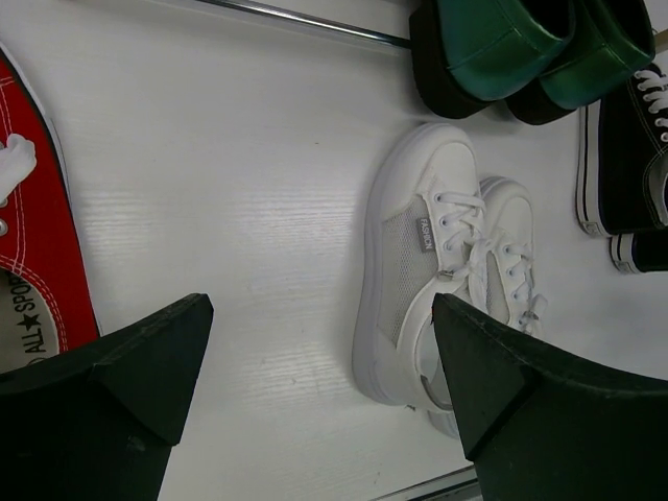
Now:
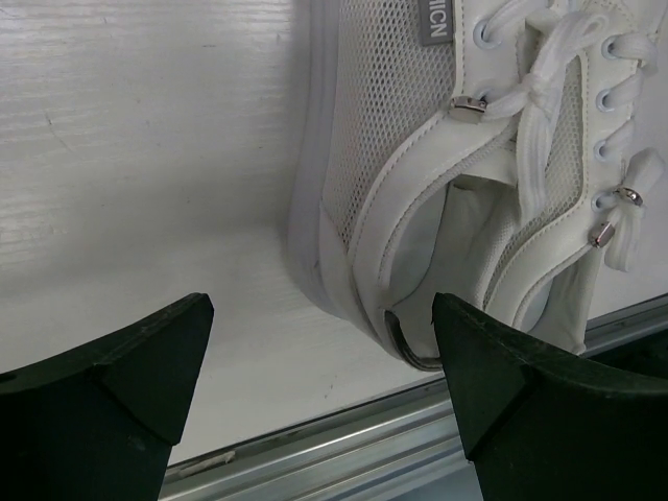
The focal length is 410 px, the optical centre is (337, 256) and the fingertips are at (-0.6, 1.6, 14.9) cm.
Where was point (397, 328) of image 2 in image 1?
[426, 389]
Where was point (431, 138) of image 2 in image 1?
[431, 289]
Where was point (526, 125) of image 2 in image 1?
[471, 281]
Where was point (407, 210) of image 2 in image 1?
[425, 321]
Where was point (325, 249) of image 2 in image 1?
[381, 351]
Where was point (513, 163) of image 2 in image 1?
[470, 300]
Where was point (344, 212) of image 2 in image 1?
[392, 328]
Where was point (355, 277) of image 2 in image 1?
[401, 361]
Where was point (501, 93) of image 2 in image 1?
[458, 268]
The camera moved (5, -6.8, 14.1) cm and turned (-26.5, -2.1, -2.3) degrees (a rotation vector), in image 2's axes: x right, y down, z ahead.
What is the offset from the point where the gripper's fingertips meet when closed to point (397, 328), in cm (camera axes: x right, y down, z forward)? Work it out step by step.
Match in image 1: (426, 389)
Lens distortion: small
With the camera's turn undone = (426, 389) rotated by (26.5, 2.1, 2.3) degrees = (437, 198)
Shift in y = 198 - 328 = -130 px
Pixels from centre = 198 - 256 = -58 px
Depth = (focal length * move down - pixels from centre * move ahead) / shift = (410 * (-6.8) - (-58) * 14.1) / (-130) = (-2788 - (-817.8)) / (-130) = -1970.2 / (-130) = 15.2 cm
Right of the camera = (x - centre x) * depth / focal length = (397 - 337) * 15.2 / 410 = 2.2 cm
Down from the camera = (y - centre y) * depth / focal length = (328 - 256) * 15.2 / 410 = 2.7 cm
From the fingertips = (right, down, depth) - fingertips = (2.2, 2.7, 15.2) - (-0.6, 1.6, 14.9) = (2.8, 1.1, 0.3) cm
Would closing now pinch that exact spot? maybe
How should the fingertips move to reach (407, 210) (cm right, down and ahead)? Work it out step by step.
Match in image 1: (425, 321)
Lens distortion: small
With the camera's turn undone = (425, 321) rotated by (26.5, 2.1, 2.3) degrees = (446, 131)
Shift in y = 131 - 210 = -79 px
Pixels from centre = 131 - 256 = -125 px
Depth = (focal length * move down - pixels from centre * move ahead) / shift = (410 * (-6.8) - (-125) * 14.1) / (-79) = (-2788 - (-1762.5)) / (-79) = -1025.5 / (-79) = 13.0 cm
Right of the camera = (x - centre x) * depth / focal length = (407 - 337) * 13.0 / 410 = 2.2 cm
Down from the camera = (y - centre y) * depth / focal length = (210 - 256) * 13.0 / 410 = -1.5 cm
From the fingertips = (right, down, depth) - fingertips = (2.2, -1.5, 13.0) - (-0.6, 1.6, 14.9) = (2.8, -3.1, -1.9) cm
Would closing now pinch that exact spot? no
